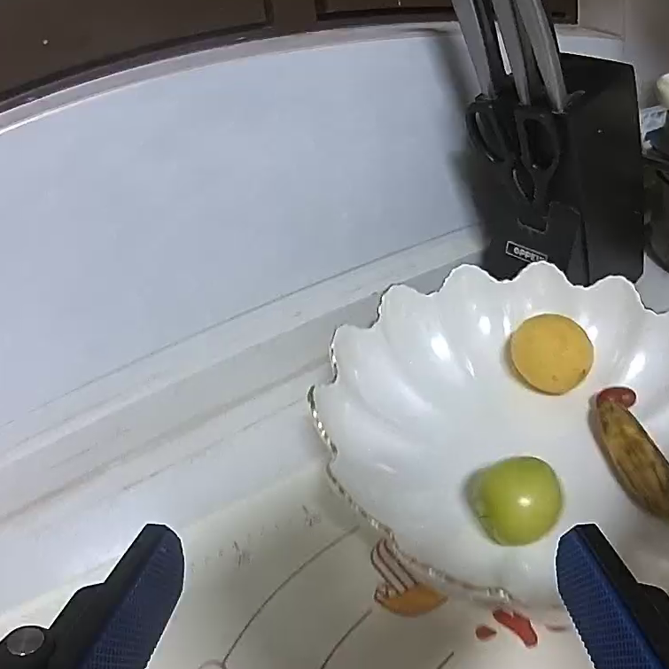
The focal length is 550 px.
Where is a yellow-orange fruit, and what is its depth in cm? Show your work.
Location: (551, 352)
Opposite edges: (521, 382), (578, 325)
Size in the image = sqrt((578 - 521)^2 + (382 - 325)^2) = 81 px
Physical size ≈ 5.7 cm
Distance from the camera = focal length * physical size / size in the image = 550 * 5.7 / 81 = 38.7 cm
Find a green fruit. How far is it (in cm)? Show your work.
Location: (516, 501)
Opposite edges: (478, 520), (558, 480)
Size in the image = sqrt((558 - 478)^2 + (520 - 480)^2) = 89 px
Physical size ≈ 5.0 cm
Distance from the camera = focal length * physical size / size in the image = 550 * 5.0 / 89 = 30.9 cm
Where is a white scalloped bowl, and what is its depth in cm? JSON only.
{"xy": [403, 394], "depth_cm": 37.7}
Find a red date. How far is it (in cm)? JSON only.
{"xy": [616, 396], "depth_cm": 35.4}
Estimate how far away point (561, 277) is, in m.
0.40
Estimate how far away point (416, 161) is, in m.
0.42
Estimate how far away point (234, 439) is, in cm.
38.9
